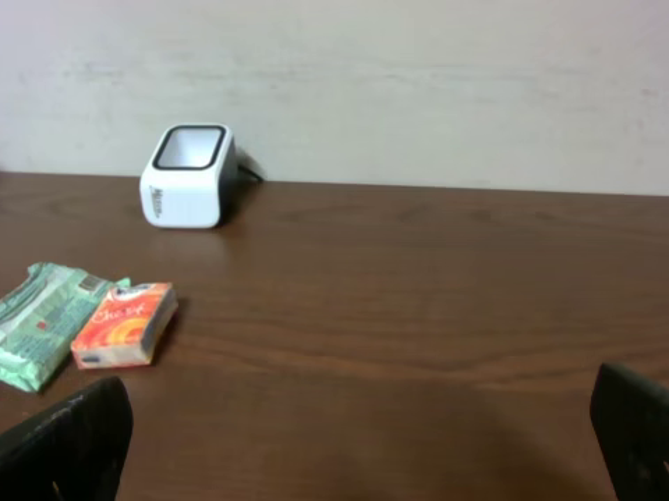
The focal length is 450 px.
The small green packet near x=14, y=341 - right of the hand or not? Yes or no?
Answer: No
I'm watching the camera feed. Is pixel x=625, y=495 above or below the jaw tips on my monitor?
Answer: Below
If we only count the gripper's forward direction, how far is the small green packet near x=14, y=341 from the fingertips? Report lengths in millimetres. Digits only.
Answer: 181
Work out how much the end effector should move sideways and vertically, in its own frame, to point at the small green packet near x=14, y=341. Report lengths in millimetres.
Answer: left by 235, down by 116
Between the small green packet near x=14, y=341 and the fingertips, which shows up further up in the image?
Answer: The small green packet near x=14, y=341
